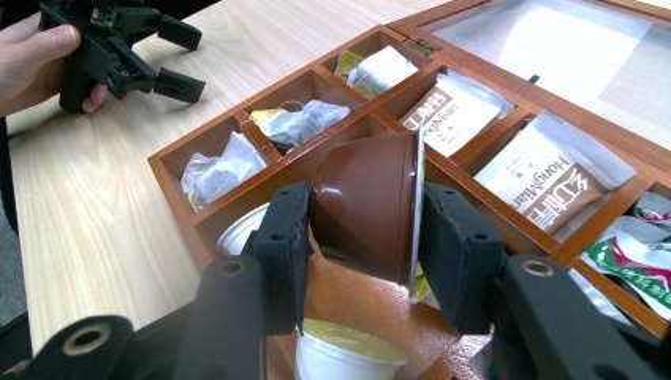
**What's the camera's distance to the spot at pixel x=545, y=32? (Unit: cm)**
29 centimeters

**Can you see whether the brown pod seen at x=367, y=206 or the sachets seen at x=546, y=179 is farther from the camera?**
the sachets

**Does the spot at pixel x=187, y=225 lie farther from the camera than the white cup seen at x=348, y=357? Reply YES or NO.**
YES

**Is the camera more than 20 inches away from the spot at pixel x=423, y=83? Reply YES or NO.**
NO

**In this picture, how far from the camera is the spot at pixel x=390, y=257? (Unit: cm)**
9 centimeters

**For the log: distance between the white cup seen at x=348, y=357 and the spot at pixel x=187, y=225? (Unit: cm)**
11 centimeters

